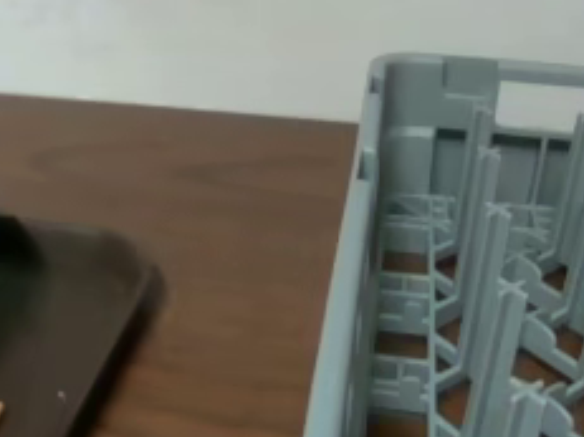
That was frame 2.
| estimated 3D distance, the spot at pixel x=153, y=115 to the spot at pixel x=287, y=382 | 0.310 m |
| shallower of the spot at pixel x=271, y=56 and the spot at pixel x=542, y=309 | the spot at pixel x=542, y=309 |
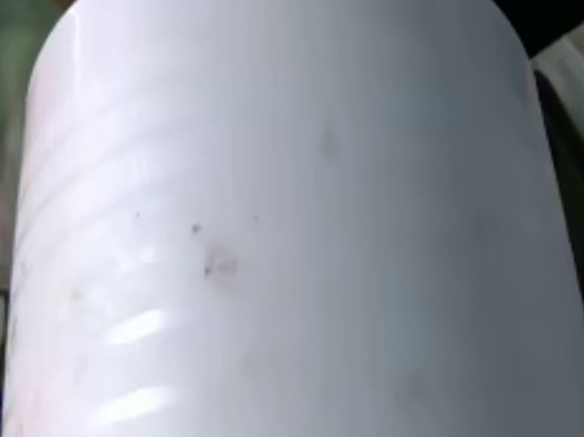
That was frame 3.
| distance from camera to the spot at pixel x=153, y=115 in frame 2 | 0.617 m |
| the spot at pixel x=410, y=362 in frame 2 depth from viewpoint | 0.353 m |
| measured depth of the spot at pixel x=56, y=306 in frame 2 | 0.404 m |
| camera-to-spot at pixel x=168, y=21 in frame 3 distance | 0.085 m |
